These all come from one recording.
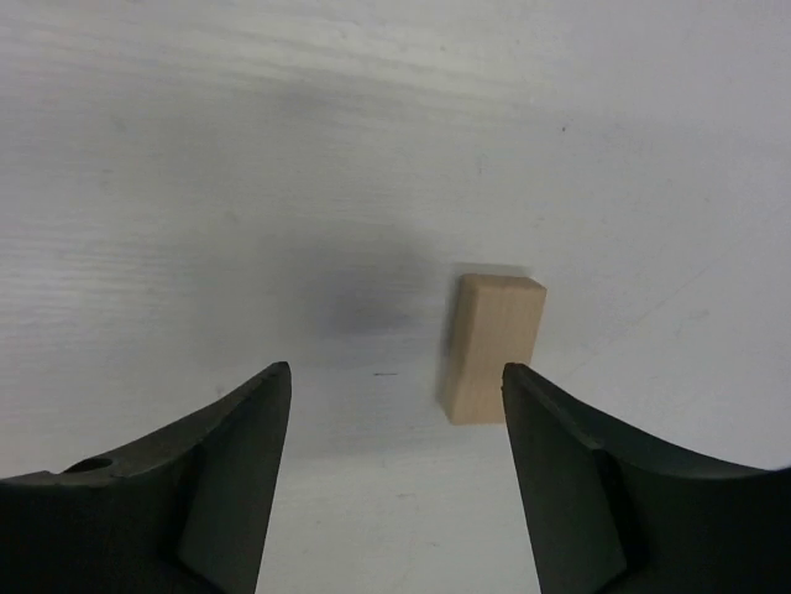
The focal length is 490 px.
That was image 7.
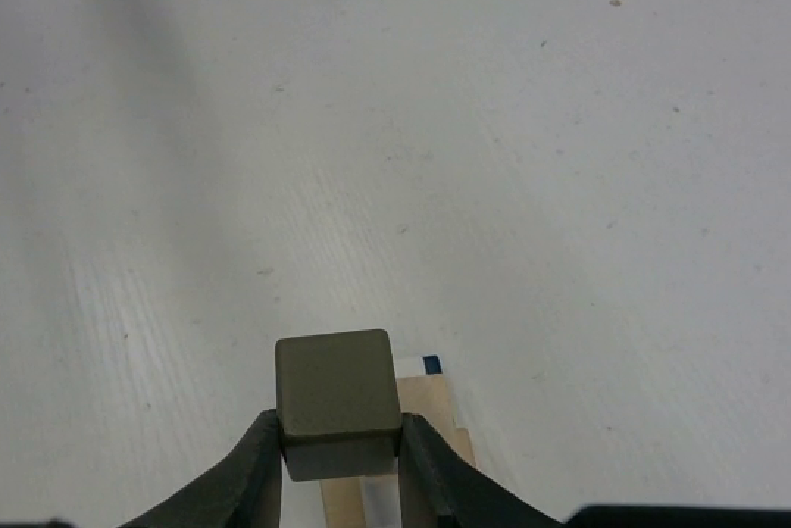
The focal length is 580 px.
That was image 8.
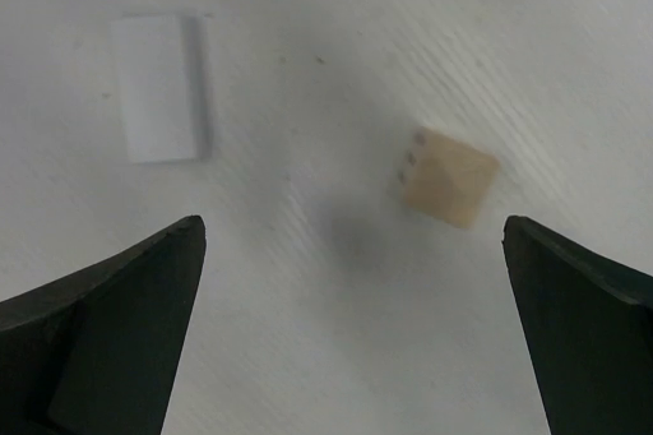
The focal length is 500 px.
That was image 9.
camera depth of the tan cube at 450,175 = 0.212 m.
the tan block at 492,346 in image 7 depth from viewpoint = 0.189 m.
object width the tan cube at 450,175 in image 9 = 0.038 m.
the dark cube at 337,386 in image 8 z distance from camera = 0.134 m.
